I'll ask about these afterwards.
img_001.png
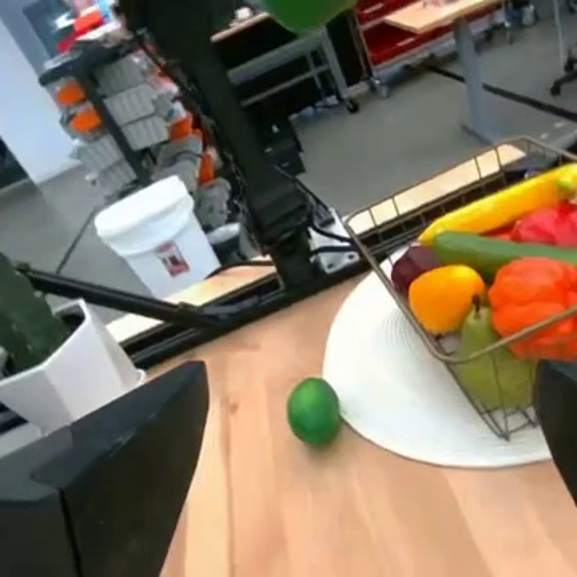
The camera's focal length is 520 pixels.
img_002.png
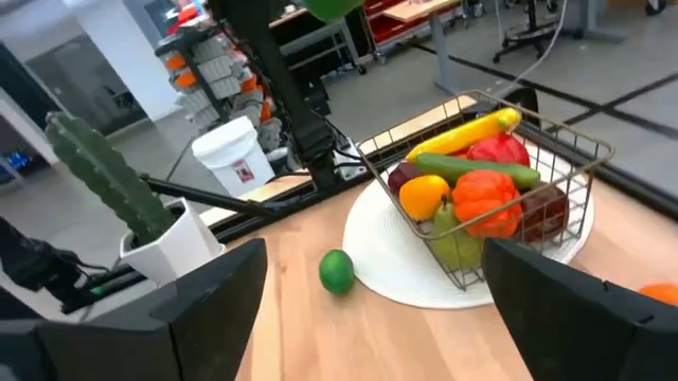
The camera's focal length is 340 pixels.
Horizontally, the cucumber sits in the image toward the right.
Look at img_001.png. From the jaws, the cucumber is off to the right as seen in the photo.
